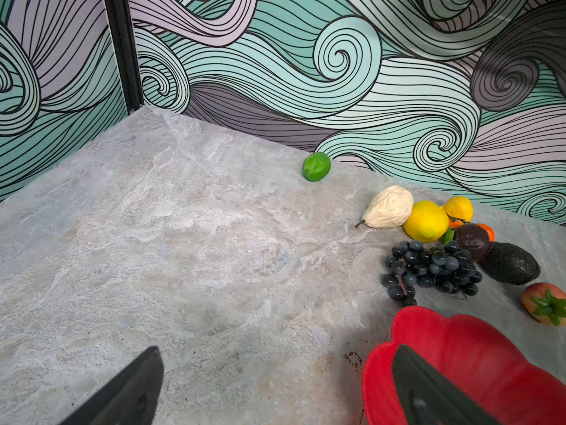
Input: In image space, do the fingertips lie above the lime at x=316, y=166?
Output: no
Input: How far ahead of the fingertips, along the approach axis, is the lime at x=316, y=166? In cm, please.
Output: about 40.5 centimetres
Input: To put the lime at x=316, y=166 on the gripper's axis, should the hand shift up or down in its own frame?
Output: down
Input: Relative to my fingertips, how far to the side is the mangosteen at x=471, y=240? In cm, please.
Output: right: 32.6 centimetres
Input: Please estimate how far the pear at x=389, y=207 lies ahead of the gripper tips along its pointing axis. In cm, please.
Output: about 31.9 centimetres
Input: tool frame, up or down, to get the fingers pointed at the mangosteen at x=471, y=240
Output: down
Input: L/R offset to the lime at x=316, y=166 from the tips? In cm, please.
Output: right: 7.7 centimetres
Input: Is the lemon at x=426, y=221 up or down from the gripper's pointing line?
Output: down
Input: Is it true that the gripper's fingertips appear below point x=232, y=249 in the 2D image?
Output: yes
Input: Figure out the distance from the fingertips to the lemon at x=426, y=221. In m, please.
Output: about 0.419 metres
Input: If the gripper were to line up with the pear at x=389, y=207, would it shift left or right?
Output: right
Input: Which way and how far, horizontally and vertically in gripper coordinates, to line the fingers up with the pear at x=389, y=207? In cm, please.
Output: right: 19.6 centimetres, down: 8.7 centimetres
